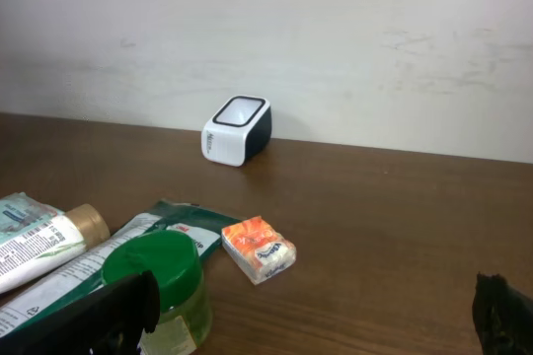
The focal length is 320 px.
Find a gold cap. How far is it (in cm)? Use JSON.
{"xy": [85, 217], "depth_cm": 34.6}
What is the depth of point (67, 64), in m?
0.702
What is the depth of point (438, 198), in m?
0.464
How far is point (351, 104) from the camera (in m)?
0.594
